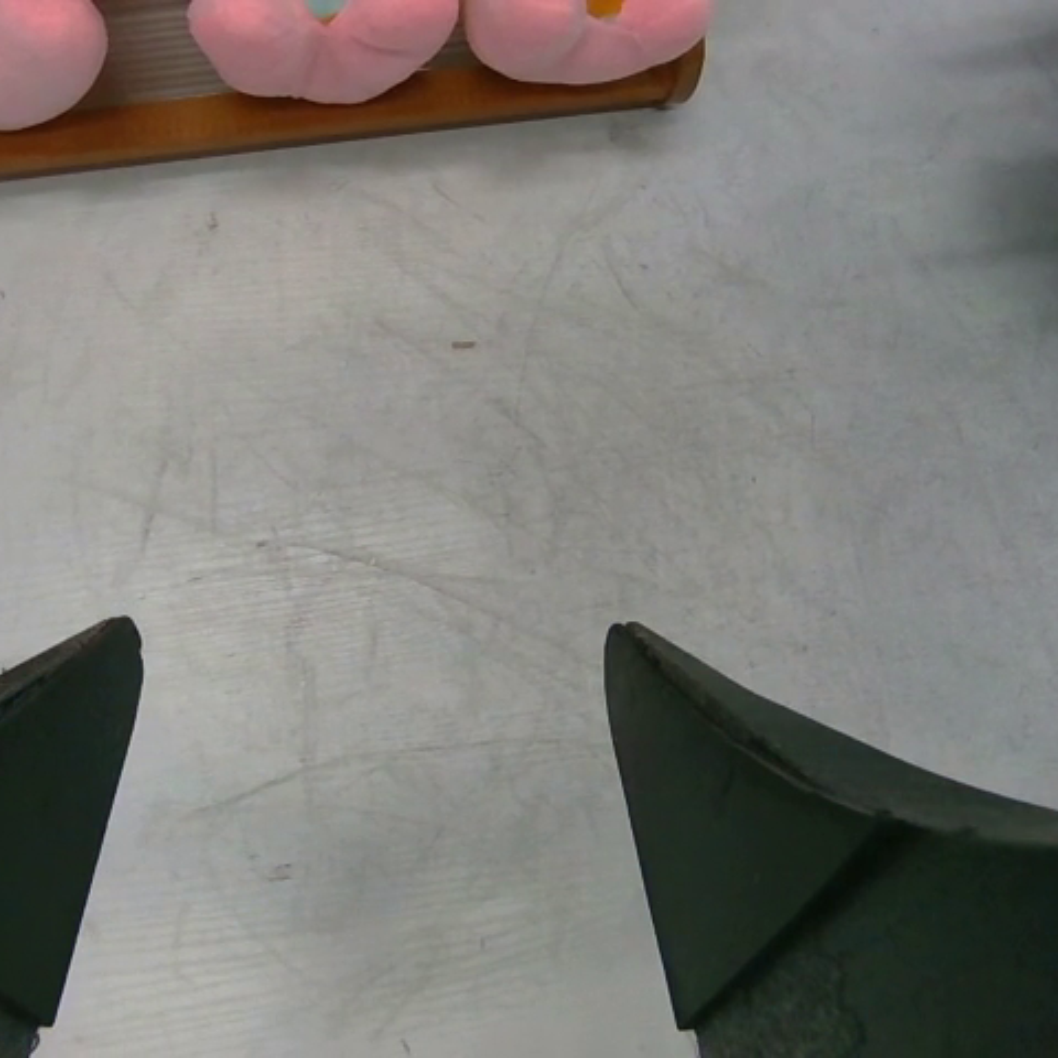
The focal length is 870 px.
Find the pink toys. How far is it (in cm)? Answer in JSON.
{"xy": [322, 34], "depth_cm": 31.4}
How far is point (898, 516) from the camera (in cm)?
37.5
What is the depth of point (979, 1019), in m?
0.057
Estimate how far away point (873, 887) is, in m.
0.065
